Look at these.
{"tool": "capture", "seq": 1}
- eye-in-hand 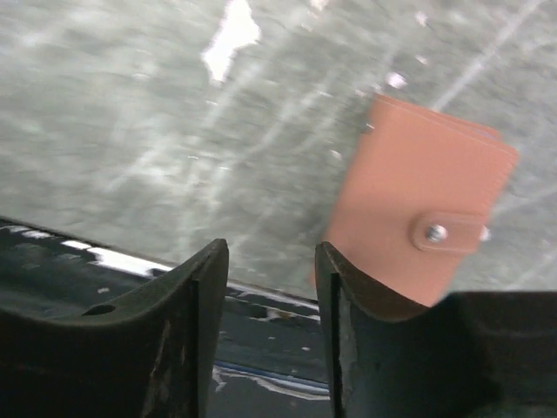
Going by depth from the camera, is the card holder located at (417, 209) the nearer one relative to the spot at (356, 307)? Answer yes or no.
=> no
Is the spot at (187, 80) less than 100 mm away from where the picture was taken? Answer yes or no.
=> no
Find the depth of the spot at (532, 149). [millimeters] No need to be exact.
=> Somewhere near 186 mm.
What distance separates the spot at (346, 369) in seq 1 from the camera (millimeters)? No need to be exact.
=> 83 mm from the camera.
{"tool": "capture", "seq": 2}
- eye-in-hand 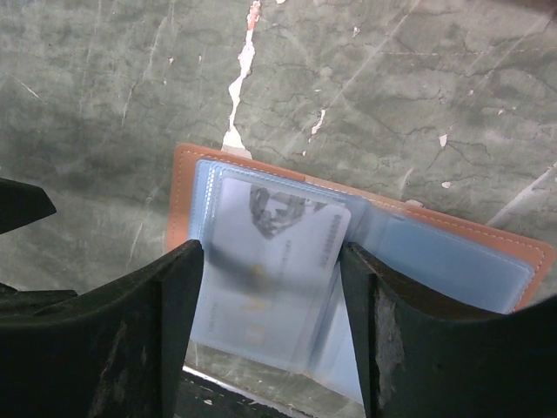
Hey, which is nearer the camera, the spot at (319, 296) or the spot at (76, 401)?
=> The spot at (76, 401) is nearer.
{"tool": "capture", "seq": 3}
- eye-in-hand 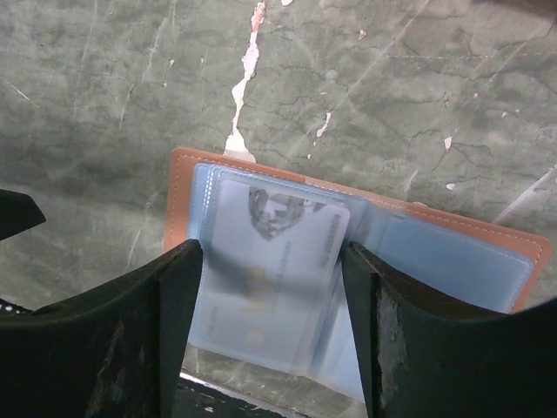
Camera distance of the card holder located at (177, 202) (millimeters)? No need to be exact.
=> The camera is 161 mm from the card holder located at (177, 202).
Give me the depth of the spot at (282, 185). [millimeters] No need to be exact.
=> 140 mm or so.
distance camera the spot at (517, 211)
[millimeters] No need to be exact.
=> Around 135 mm.
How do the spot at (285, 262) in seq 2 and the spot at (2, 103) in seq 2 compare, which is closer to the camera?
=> the spot at (285, 262) in seq 2
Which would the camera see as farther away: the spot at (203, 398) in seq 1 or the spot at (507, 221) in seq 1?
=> I'd go with the spot at (507, 221) in seq 1.
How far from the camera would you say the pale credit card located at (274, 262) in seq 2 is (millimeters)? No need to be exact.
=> Estimated at 148 mm.
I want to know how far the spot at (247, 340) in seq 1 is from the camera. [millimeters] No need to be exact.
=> I'd estimate 220 mm.
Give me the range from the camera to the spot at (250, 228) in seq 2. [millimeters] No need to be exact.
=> Depth: 145 mm.
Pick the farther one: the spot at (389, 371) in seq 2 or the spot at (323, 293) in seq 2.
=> The spot at (323, 293) in seq 2 is deeper.
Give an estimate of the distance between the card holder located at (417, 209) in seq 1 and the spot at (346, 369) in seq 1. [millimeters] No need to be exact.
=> approx 110 mm
